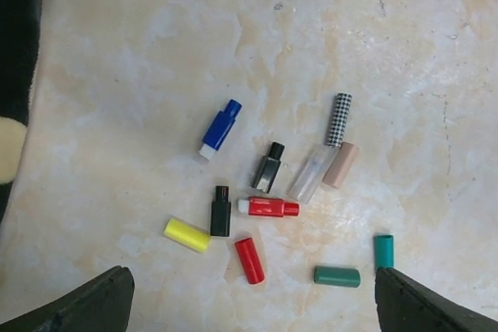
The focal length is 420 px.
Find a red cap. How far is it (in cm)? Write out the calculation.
Pixel: (247, 251)
Edges: (242, 240), (258, 283)
Apparent span = √((258 − 242)² + (283 − 240)²) = 46 px
Real span ≈ 3.1 cm
Distance from the camera = focal length × real span ÷ apparent span = 420 × 3.1 ÷ 46 = 28.3 cm
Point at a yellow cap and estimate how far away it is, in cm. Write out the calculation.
Pixel: (180, 231)
Edges: (166, 225), (208, 245)
Apparent span = √((208 − 166)² + (245 − 225)²) = 47 px
Real span ≈ 3.0 cm
Distance from the camera = focal length × real span ÷ apparent span = 420 × 3.0 ÷ 47 = 26.8 cm
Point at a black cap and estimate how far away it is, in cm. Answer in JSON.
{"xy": [275, 152], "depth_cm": 27.7}
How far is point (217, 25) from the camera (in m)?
0.273
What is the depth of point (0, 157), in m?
0.251
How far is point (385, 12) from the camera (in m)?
0.277
